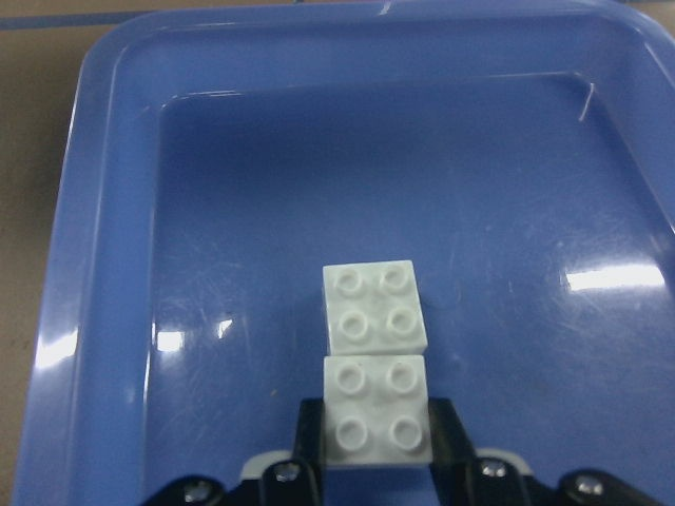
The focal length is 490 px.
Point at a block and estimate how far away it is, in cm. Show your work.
Location: (373, 311)
Endpoints: (326, 312), (420, 306)
Apparent size = √((420 - 326)² + (312 - 306)²) = 94 px
True size ≈ 3.1 cm
Distance from the camera = focal length × true size / apparent size = 490 × 3.1 / 94 = 16.2 cm
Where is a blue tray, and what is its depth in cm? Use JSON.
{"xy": [481, 141], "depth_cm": 22.9}
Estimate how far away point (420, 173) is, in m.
0.22
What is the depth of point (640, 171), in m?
0.22
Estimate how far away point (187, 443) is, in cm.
15.9
